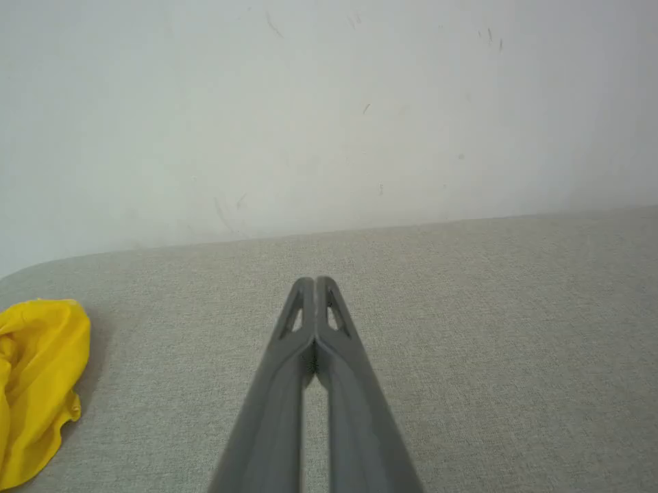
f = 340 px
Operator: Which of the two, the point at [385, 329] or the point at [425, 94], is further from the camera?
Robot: The point at [425, 94]
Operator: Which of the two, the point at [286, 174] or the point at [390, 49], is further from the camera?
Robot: The point at [286, 174]
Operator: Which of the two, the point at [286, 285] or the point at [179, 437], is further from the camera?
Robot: The point at [286, 285]
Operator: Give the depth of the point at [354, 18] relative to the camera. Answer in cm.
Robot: About 41.4 cm
